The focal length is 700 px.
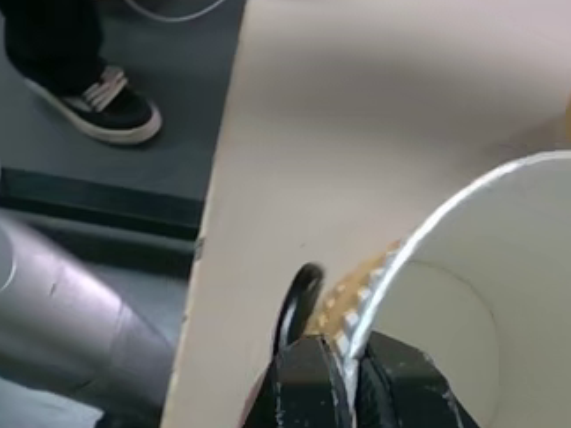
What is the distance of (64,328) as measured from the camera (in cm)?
45.9

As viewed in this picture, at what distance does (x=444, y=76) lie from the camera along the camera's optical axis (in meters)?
0.363

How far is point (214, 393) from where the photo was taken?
27.2 centimetres

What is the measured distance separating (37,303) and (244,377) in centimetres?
21.7

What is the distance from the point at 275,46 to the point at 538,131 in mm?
138

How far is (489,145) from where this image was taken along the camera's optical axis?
34.4cm

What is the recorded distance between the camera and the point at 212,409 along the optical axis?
27.0 cm

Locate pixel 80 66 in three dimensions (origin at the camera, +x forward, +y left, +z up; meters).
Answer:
(1.134, 0.331, 0.236)

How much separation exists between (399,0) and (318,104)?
0.086 metres

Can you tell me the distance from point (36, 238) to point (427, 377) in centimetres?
42.6

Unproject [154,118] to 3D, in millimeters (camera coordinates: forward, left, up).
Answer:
(1207, 226, 160)

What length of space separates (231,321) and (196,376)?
2.7 centimetres

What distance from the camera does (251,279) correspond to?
0.973 ft

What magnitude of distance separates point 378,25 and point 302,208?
12.1 cm

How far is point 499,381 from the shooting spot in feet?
0.530

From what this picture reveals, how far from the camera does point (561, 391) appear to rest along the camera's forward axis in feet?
0.470

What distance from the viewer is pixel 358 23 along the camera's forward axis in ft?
1.234

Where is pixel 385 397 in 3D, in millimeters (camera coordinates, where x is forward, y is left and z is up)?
(73, -11, -20)
